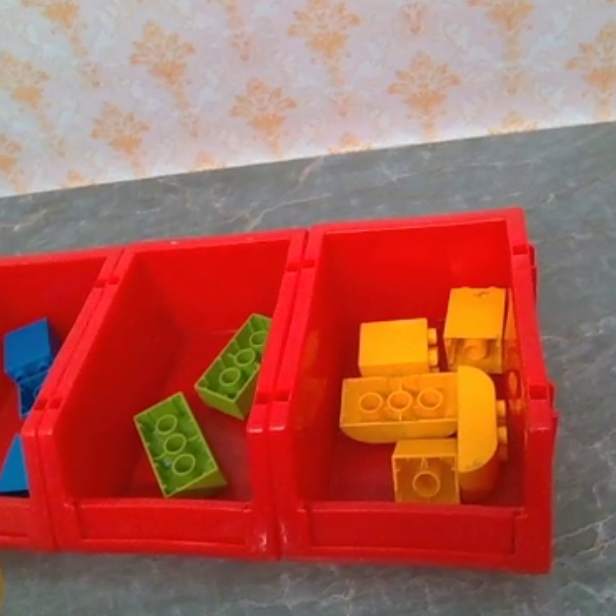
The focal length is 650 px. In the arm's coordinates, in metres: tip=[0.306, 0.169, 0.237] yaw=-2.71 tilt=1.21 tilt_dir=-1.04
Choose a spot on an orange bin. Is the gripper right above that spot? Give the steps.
Orange bin: pixel (415, 516)
Where the gripper would land: below the image
Offset right in the image ≈ -0.007 m
Offset up in the image ≈ 0.098 m
Image right, in the arm's axes = (cos(yaw), sin(yaw)) = (cos(-2.71), sin(-2.71)) = (-0.908, -0.418)
Image up, in the arm's axes = (-sin(yaw), cos(yaw)) = (0.418, -0.908)
Move = offset right × image right + offset up × image up = -0.007 × (-0.908, -0.418) + 0.098 × (0.418, -0.908) = (0.047, -0.086) m
Target = tip + move = (0.306, 0.169) + (0.047, -0.086) = (0.353, 0.083) m
Length of the move = √(0.047² + (-0.086)²) = 0.098 m
Lined up (within 0.02 m)? 0.098 ≥ 0.02, so no
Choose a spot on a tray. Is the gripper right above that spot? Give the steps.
Tray: pixel (205, 525)
Where the gripper would land: below the image
Offset right in the image ≈ -0.107 m
Offset up in the image ≈ 0.108 m
Image right, in the arm's axes = (cos(yaw), sin(yaw)) = (cos(-2.71), sin(-2.71)) = (-0.908, -0.418)
Image up, in the arm's axes = (-sin(yaw), cos(yaw)) = (0.418, -0.908)
Move = offset right × image right + offset up × image up = -0.107 × (-0.908, -0.418) + 0.108 × (0.418, -0.908) = (0.142, -0.053) m
Target = tip + move = (0.306, 0.169) + (0.142, -0.053) = (0.448, 0.116) m
Length of the move = √(0.142² + (-0.053)²) = 0.152 m
Lined up (within 0.02 m)? 0.152 ≥ 0.02, so no
